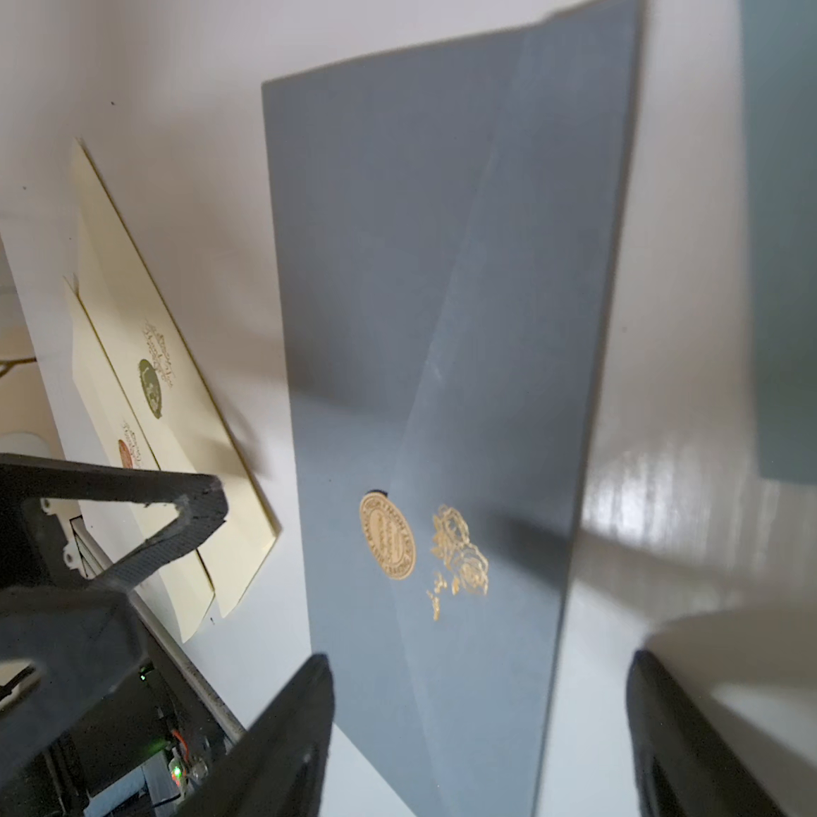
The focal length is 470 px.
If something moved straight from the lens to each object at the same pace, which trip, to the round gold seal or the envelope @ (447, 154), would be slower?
the round gold seal
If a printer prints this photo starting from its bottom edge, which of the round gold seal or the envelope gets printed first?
the round gold seal
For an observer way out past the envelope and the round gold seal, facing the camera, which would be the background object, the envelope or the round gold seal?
the envelope
